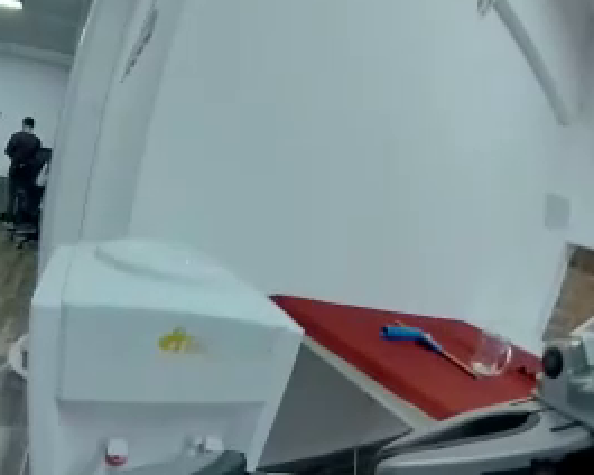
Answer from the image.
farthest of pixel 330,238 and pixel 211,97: pixel 330,238
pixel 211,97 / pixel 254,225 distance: 306mm
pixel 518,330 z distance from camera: 2048mm
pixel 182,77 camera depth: 663mm
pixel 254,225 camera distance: 820mm
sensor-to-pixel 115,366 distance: 270mm
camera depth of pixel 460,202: 1363mm
